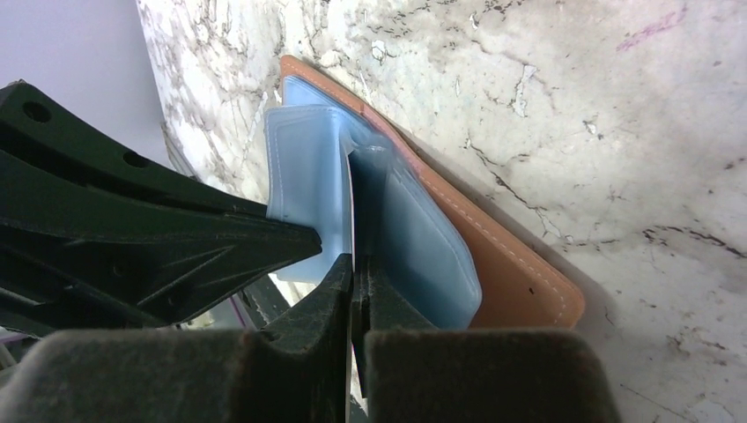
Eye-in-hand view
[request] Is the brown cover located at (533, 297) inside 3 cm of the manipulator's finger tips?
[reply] Nope
